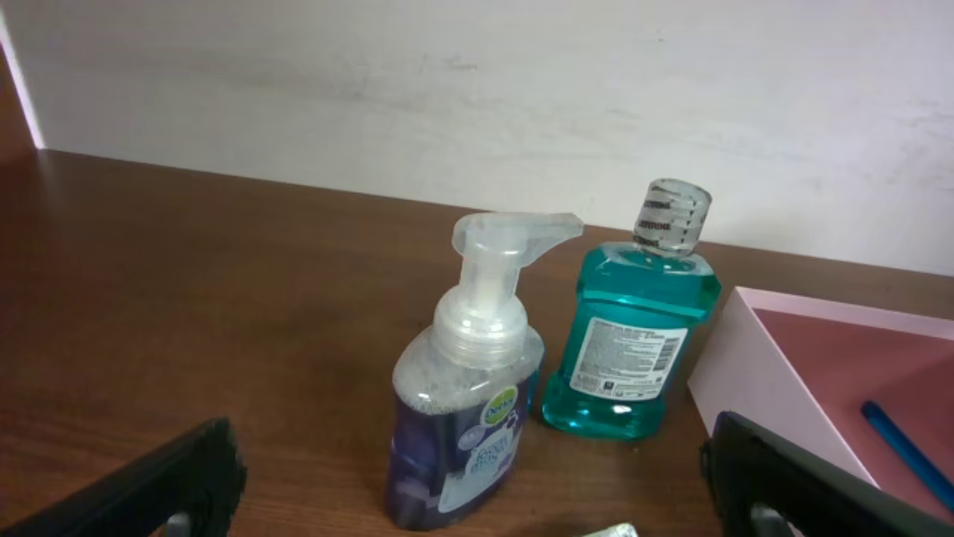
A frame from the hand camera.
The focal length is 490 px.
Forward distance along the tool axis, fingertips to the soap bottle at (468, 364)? 9.5 centimetres
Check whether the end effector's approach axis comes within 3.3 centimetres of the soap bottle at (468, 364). no
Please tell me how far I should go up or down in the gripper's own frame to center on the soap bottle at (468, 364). down: 5.4 centimetres
